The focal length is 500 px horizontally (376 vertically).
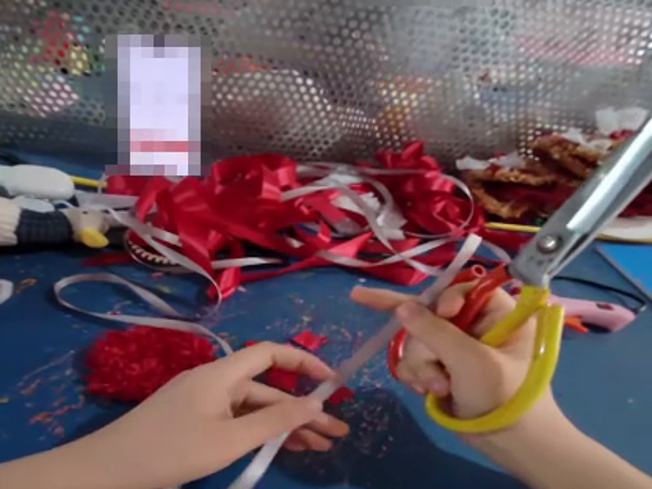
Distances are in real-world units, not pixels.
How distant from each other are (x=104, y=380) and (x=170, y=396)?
0.084m

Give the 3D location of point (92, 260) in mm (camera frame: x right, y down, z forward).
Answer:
(-199, 19, 421)

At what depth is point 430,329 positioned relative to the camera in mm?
266

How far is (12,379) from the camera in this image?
28.6cm

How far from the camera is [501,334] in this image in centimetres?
25.4

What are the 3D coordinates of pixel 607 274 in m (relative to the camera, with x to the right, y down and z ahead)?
(0.291, 0.047, 0.546)

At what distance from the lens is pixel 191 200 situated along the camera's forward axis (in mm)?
428

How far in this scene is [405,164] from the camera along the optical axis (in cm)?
57.7

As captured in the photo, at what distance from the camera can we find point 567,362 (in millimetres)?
414

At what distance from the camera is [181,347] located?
325 millimetres

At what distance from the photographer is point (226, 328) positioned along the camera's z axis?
36.6 cm

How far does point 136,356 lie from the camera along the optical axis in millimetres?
310

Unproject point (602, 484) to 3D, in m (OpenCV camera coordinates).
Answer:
(0.142, 0.160, 0.230)
